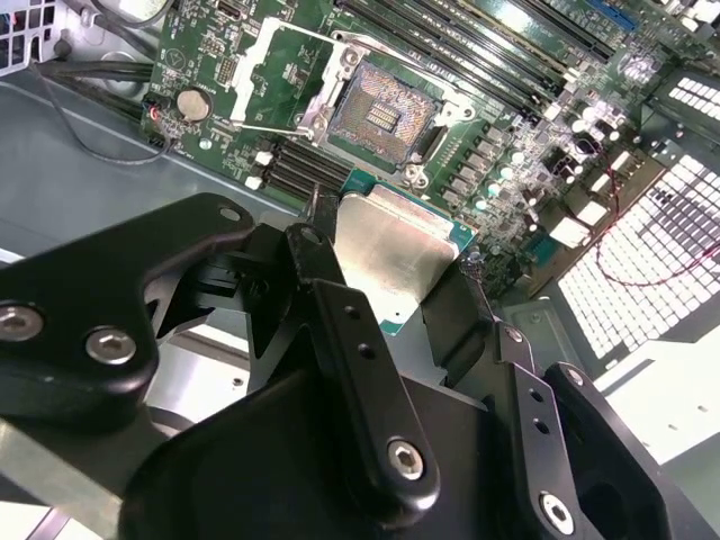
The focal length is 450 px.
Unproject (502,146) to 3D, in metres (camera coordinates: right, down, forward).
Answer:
(0.098, -0.082, 0.301)

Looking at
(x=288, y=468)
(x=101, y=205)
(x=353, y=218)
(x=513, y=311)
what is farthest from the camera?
(x=513, y=311)

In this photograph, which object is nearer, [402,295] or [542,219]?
[402,295]

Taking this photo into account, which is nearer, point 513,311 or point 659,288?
point 659,288

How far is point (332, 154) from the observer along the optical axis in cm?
30.8

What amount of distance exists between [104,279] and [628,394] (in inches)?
10.41

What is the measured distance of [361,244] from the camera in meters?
0.146

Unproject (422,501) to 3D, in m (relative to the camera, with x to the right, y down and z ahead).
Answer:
(0.009, 0.032, 0.060)

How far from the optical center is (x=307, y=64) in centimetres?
27.5

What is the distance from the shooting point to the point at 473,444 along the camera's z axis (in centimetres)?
8.4

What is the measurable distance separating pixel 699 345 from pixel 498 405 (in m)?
0.165

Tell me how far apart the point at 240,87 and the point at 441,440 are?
0.214m

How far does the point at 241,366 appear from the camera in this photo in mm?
216

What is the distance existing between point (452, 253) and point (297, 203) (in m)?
0.202

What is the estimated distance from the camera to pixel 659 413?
1.639ft

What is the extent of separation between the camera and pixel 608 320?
268 millimetres

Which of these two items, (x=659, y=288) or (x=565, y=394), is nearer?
(x=565, y=394)

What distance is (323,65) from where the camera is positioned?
0.275 m

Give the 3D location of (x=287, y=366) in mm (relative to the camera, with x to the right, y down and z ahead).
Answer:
(-15, 21, 94)

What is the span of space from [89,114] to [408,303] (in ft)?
0.885

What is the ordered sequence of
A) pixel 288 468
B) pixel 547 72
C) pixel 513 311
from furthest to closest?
pixel 513 311 > pixel 547 72 > pixel 288 468

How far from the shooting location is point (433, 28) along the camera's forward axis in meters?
0.259

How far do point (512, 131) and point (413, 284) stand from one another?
0.191 m
